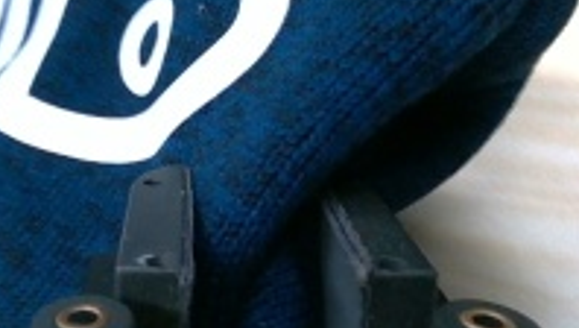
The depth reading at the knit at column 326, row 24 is 0.09 m.
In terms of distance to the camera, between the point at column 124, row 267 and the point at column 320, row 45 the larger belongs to the point at column 320, row 45.
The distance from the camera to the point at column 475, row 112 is 0.11 m.
